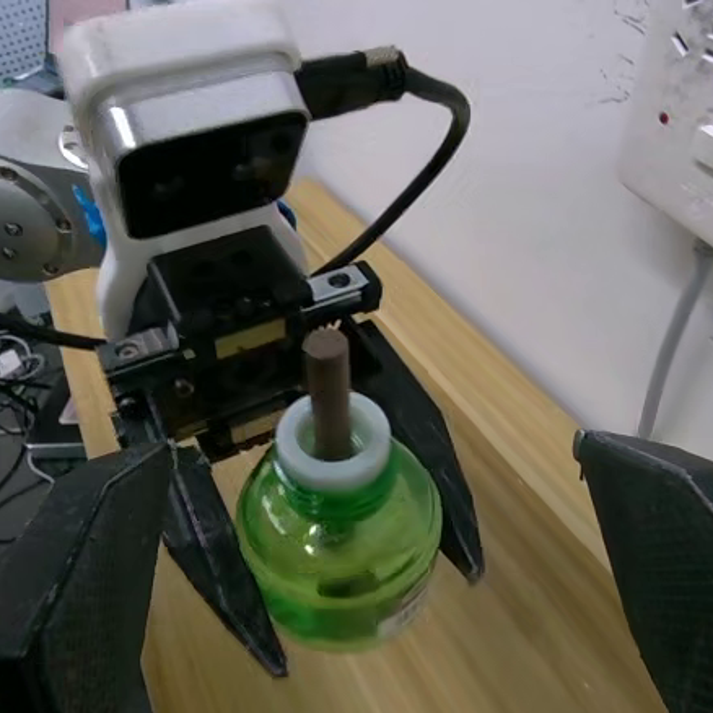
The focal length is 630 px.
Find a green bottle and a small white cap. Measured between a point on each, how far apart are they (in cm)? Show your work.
Green bottle: at (341, 536), depth ≈ 13.1 cm
Small white cap: at (373, 435), depth ≈ 12.8 cm
Difference across the image ≈ 2.2 cm
Depth difference = 13.1 - 12.8 = 0.3 cm
Total distance = √(difference across the image² + depth difference²) = √(2.2² + 0.3²) = 2.2 cm
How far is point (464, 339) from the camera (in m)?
0.446
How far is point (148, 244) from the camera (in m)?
0.160
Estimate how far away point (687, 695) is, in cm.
7.3
